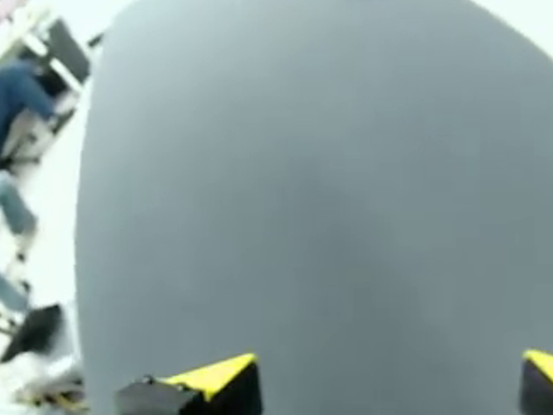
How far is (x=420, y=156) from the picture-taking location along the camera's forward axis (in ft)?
1.116

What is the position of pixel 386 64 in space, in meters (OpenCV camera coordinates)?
(0.131, -0.185, 0.424)

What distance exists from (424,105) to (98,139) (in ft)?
1.628

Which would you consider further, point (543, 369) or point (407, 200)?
point (407, 200)

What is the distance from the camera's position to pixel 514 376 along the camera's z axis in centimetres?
21.5

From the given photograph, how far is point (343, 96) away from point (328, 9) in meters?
0.225

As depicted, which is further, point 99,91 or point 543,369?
point 99,91

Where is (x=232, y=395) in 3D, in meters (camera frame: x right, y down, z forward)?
(-0.016, 0.055, 0.098)

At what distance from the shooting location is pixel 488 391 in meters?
0.217

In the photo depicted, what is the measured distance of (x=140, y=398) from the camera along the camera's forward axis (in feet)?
0.260

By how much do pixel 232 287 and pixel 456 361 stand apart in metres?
0.207

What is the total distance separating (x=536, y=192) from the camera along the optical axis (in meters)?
0.281

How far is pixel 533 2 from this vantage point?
1.499 m

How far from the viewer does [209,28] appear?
61.2 cm

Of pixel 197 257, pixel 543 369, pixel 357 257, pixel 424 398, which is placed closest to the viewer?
pixel 543 369

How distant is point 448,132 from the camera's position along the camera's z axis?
0.345 metres

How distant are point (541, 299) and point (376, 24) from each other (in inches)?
17.03

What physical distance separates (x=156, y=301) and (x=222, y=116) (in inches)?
9.39

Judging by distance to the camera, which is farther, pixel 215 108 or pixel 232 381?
pixel 215 108

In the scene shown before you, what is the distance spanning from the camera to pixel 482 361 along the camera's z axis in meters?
0.231

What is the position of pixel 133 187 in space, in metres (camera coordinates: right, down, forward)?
(-0.190, -0.028, 0.452)

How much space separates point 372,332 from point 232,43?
19.12 inches

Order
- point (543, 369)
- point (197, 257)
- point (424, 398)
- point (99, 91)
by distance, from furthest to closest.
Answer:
point (99, 91)
point (197, 257)
point (424, 398)
point (543, 369)
